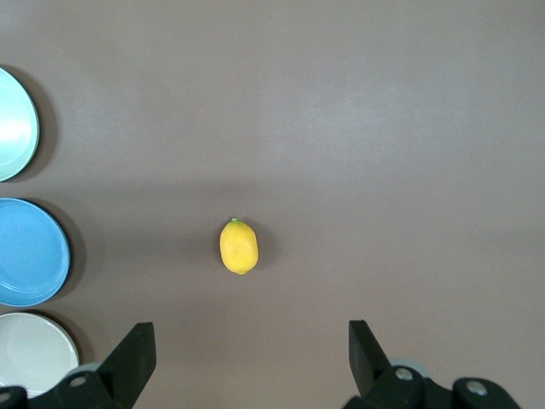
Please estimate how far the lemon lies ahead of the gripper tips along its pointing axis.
14.0 in.
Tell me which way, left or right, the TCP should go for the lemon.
Left.
